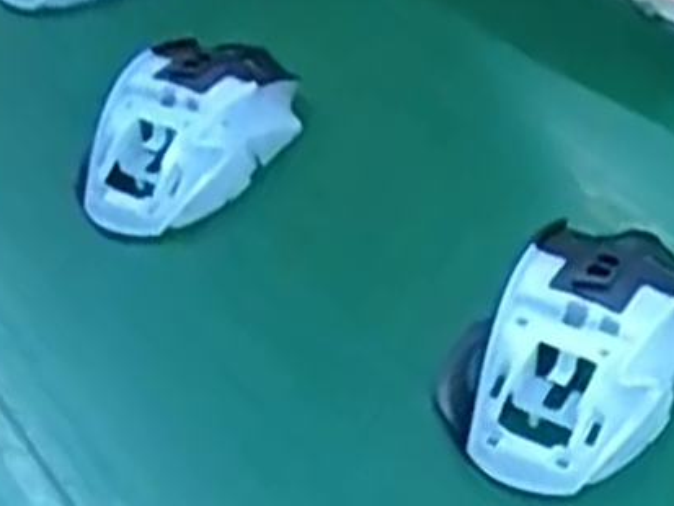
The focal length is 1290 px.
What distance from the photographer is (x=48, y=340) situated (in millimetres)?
466

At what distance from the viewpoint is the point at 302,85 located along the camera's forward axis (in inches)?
21.73

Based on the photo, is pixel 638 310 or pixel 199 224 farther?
pixel 199 224

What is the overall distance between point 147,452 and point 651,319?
171 mm

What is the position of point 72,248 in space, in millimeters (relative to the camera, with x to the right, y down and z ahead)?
(-103, -2, 495)

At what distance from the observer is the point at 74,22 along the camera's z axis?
616 mm

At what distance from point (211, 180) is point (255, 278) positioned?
1.80 inches

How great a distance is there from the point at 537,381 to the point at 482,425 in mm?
23

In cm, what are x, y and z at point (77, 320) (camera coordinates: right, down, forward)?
(-9.6, 2.5, 47.2)

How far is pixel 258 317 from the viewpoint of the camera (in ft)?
1.557

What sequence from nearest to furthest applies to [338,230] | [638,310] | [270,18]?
[638,310] → [338,230] → [270,18]

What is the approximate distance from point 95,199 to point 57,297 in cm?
4.5

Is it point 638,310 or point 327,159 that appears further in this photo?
point 327,159

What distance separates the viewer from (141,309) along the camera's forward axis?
0.478 metres

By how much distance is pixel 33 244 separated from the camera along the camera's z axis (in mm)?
500

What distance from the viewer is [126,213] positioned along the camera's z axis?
1.631 ft

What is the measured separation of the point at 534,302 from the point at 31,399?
176mm

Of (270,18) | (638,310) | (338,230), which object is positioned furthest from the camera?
(270,18)

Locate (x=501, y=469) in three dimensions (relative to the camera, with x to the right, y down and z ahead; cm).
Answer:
(5.2, 6.9, 41.2)

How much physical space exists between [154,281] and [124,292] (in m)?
0.012

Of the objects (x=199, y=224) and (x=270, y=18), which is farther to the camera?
(x=270, y=18)

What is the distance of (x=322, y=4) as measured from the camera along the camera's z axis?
0.614 m

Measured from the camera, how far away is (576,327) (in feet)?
1.375
